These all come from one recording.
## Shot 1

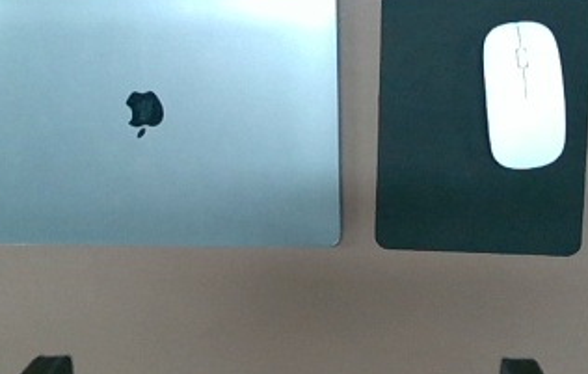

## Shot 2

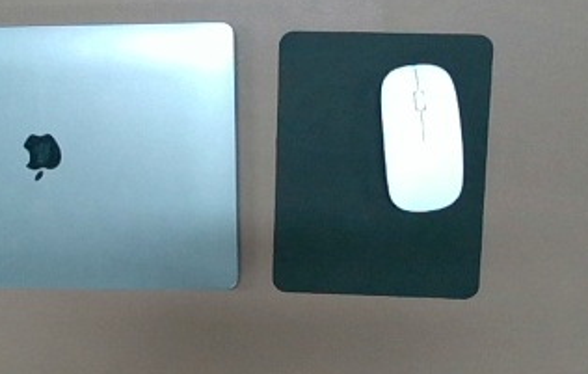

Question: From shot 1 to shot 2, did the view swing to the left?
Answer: no

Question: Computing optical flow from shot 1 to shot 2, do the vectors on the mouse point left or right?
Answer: left

